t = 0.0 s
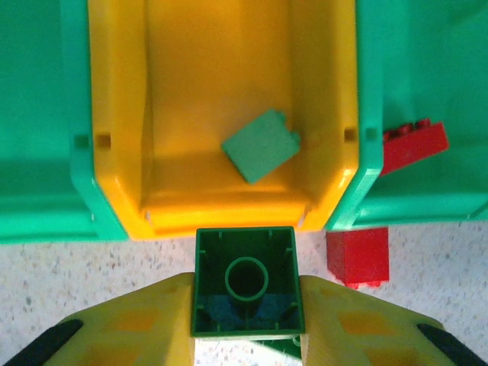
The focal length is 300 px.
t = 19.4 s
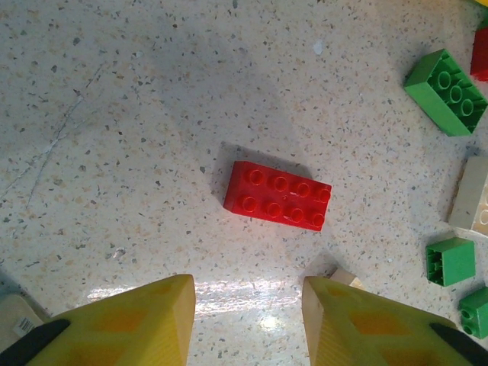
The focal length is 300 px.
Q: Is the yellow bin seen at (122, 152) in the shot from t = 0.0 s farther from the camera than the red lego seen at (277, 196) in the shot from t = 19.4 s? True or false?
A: false
